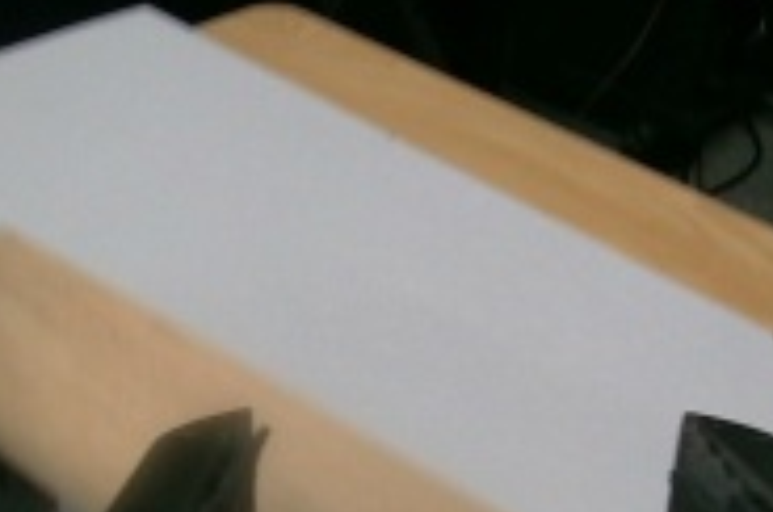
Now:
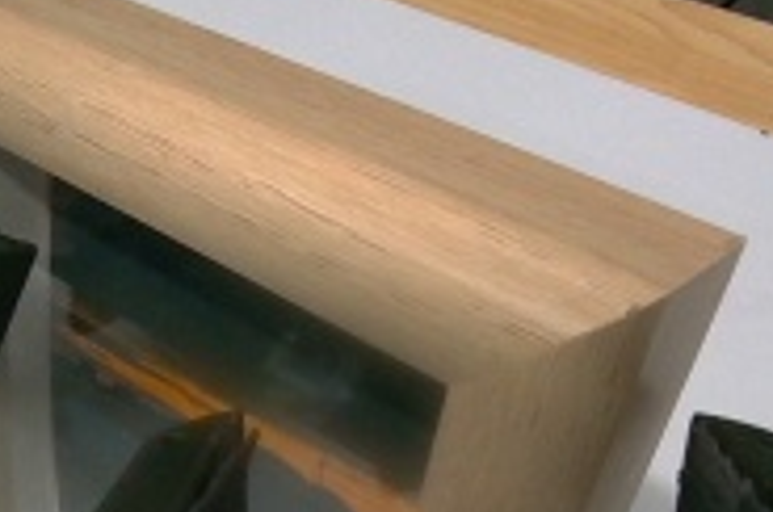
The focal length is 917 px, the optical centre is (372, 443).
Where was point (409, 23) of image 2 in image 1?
[482, 199]
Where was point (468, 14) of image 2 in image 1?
[529, 193]
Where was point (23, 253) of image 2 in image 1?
moved
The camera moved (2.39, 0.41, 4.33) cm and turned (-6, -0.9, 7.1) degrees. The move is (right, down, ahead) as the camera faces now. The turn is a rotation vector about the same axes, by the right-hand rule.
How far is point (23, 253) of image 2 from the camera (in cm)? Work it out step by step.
In image 1: it moved, so can't triangulate
Estimated depth ≈ 12.4 cm
